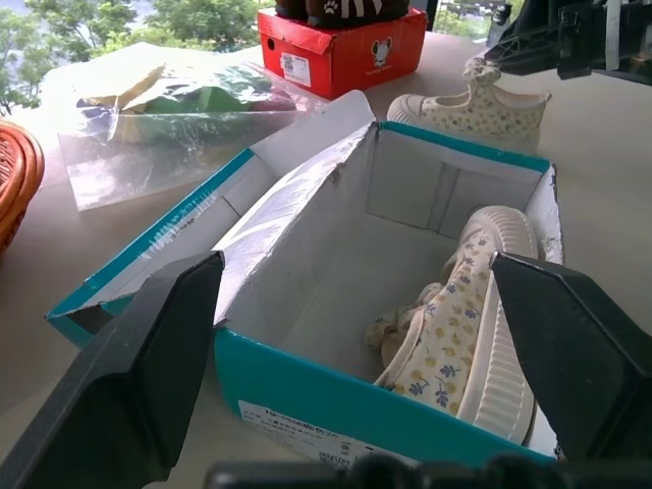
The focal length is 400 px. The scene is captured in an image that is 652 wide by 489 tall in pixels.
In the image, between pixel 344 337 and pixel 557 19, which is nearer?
pixel 344 337

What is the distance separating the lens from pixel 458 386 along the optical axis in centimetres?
17.5

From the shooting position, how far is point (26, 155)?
0.25m

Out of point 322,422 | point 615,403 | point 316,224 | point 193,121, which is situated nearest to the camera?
point 615,403

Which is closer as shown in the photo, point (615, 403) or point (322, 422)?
point (615, 403)

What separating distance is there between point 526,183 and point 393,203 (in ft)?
0.31

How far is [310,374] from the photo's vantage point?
0.512ft

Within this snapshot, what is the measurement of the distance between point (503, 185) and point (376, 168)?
91 millimetres

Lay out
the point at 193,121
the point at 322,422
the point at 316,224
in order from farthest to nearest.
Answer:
1. the point at 193,121
2. the point at 316,224
3. the point at 322,422

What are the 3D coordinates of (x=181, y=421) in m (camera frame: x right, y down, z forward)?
(-0.027, 0.033, 0.073)

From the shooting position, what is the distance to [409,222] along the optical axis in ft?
1.06

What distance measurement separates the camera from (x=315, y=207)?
0.748 ft

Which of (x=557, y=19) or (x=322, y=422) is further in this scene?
(x=557, y=19)

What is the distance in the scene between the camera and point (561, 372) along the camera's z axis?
74 mm

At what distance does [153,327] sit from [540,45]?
407 mm

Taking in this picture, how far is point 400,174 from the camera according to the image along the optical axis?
0.30 meters

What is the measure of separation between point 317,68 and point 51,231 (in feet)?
1.00

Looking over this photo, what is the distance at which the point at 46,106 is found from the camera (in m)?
0.31

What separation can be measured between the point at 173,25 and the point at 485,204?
0.89 metres

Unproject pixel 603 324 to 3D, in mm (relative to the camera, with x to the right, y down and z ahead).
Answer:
(45, 14, 65)

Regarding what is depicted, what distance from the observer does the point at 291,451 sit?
206 mm

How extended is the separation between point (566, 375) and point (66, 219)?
348mm

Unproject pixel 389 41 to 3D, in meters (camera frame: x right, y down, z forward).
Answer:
(0.074, -0.237, 0.475)
